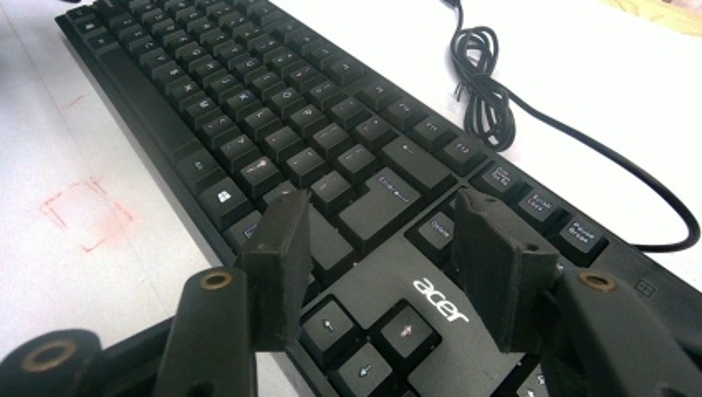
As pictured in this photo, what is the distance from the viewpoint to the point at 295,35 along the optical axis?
0.751 feet

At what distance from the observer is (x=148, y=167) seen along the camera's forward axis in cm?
19.1

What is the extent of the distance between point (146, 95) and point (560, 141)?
0.768 feet

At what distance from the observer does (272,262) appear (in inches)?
2.88

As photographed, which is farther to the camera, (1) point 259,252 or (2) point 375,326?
(2) point 375,326

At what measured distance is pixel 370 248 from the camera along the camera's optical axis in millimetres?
144

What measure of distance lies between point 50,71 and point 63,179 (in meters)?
0.107

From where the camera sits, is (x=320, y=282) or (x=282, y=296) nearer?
(x=282, y=296)

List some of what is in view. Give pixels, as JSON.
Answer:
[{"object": "coiled cable", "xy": [484, 91]}]

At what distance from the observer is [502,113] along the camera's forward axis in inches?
7.30

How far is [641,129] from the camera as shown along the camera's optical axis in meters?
0.211

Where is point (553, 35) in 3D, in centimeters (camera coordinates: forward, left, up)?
(27.1, -15.4, 12.3)

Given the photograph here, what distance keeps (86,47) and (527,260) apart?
285 millimetres

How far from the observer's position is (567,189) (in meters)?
0.183

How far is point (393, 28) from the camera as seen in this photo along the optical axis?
0.273 meters

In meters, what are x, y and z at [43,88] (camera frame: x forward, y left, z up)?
(0.231, 0.198, 0.071)

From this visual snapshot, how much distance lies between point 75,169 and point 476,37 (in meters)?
0.264

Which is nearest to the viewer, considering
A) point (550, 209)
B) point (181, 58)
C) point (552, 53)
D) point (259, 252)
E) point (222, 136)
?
point (259, 252)
